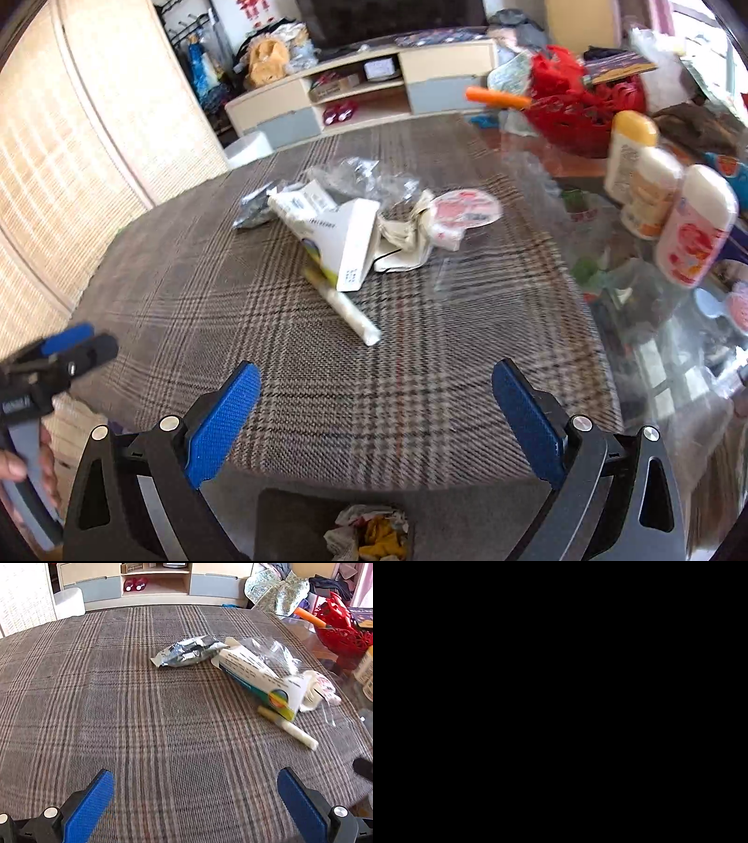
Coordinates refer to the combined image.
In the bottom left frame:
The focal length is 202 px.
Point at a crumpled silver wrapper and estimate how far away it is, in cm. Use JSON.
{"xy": [188, 653], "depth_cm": 30.7}
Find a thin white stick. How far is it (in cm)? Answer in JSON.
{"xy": [286, 728], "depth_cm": 25.7}
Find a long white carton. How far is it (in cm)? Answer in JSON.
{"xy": [259, 679], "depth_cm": 25.6}
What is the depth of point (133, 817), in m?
0.175
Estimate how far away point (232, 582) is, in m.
1.280
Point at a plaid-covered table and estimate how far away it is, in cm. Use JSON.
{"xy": [72, 699], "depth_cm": 25.6}
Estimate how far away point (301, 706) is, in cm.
28.0
